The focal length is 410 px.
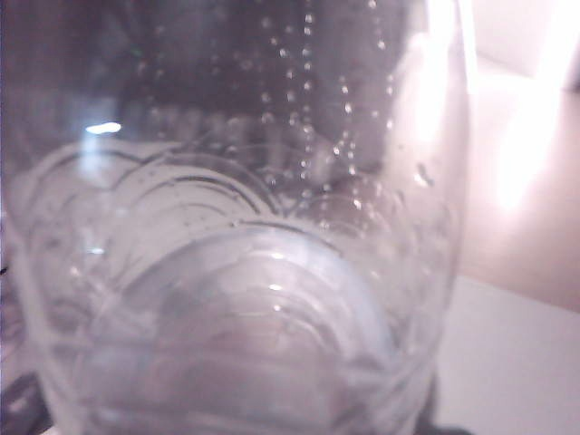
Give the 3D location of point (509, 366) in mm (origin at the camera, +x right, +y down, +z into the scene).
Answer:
(145, 102, 280)

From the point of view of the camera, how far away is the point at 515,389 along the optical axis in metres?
0.26

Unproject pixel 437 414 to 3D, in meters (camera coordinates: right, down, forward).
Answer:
(0.085, 0.118, 0.247)

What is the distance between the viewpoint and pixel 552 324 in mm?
316

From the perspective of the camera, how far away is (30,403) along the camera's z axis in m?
0.22

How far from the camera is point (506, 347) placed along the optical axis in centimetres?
29.4

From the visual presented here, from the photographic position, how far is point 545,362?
11.16 inches

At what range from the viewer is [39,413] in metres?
0.22

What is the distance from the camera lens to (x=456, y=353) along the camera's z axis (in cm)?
28.7

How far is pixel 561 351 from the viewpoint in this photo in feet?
0.96

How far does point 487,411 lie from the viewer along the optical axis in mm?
250
